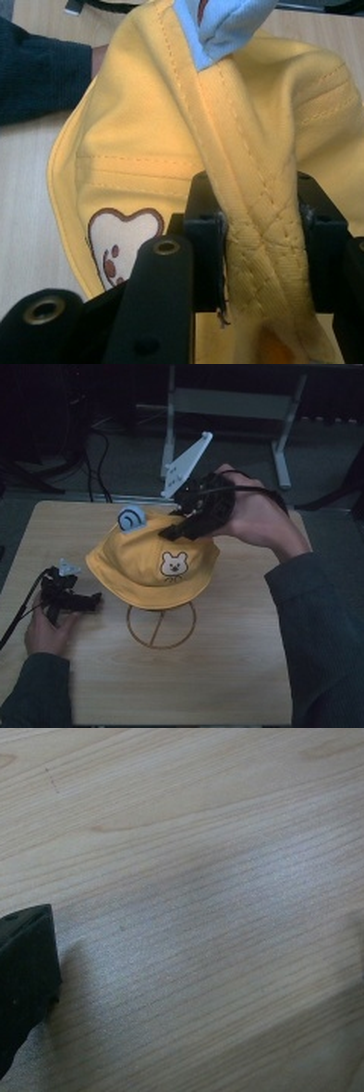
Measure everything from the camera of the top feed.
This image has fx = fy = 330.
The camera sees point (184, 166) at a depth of 118 millimetres.
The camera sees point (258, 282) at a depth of 80 millimetres.
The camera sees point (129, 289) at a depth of 61 millimetres.
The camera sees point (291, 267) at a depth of 77 millimetres.
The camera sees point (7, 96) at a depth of 390 millimetres.
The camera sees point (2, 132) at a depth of 424 millimetres.
